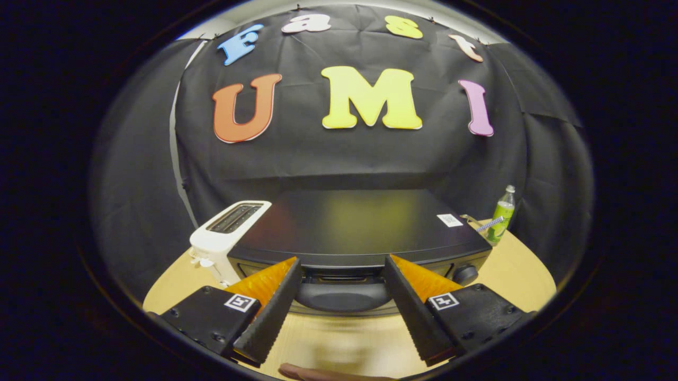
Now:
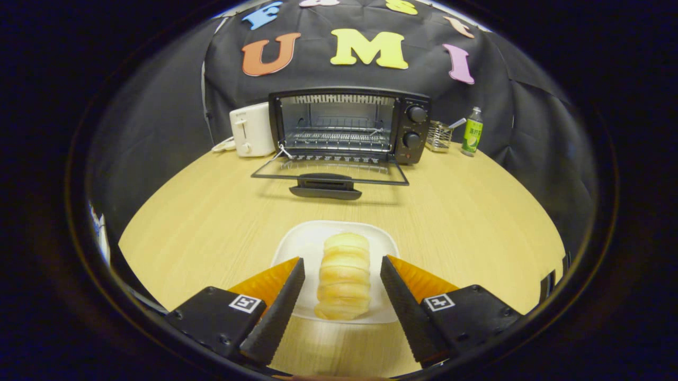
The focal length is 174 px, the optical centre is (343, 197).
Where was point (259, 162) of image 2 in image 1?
hidden
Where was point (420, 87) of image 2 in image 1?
[438, 155]
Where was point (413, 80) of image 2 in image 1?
[429, 145]
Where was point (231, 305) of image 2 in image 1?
on the gripper
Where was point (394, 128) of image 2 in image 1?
hidden
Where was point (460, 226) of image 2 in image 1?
out of view
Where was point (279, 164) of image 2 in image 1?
hidden
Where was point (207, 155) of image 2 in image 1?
[186, 260]
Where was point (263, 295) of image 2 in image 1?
on the gripper
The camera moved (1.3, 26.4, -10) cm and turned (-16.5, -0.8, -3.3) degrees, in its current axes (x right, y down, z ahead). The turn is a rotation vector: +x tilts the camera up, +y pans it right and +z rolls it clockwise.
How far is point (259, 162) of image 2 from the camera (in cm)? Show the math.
In image 1: hidden, so can't triangulate
Depth ~ 39.3 cm
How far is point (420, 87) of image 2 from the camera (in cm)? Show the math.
In image 1: (438, 155)
Lens distortion: too large to triangulate
Depth ~ 56.5 cm
